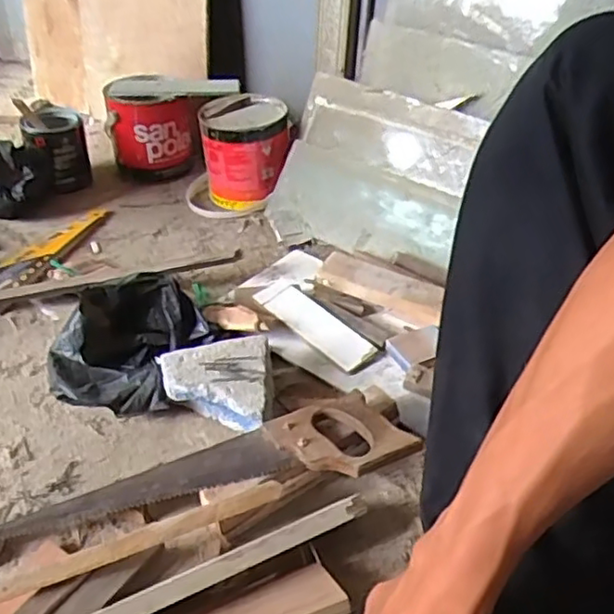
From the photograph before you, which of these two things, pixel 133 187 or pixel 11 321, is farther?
pixel 133 187

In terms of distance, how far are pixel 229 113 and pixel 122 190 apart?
0.244 meters

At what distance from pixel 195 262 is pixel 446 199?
0.382 m

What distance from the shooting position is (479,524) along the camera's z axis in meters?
0.330

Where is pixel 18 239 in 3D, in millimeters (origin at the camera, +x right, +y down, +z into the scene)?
(-463, -108, 1043)

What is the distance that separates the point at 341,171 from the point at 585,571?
751mm

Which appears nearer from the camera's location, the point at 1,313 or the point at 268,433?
the point at 268,433

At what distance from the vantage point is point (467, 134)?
976 mm

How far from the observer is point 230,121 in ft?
3.542

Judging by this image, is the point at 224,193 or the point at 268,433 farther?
the point at 224,193

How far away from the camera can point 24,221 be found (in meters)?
1.064

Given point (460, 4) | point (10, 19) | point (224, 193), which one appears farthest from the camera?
point (10, 19)

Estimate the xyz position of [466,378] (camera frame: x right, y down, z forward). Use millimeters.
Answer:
(107, 48, 434)

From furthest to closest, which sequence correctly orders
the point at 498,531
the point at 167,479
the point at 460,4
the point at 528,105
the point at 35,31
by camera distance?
the point at 35,31
the point at 460,4
the point at 167,479
the point at 528,105
the point at 498,531

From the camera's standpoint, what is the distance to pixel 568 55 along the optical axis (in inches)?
13.45

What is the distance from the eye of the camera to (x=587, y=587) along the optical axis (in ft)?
1.399

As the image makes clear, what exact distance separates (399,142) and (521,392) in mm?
753

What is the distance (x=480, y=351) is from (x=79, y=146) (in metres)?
0.918

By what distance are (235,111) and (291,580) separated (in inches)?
30.35

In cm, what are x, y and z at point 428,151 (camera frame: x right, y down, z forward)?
(18.6, -23.9, 100.2)

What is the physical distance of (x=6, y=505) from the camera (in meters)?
0.665

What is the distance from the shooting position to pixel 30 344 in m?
0.856

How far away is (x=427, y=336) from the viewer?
2.834 ft
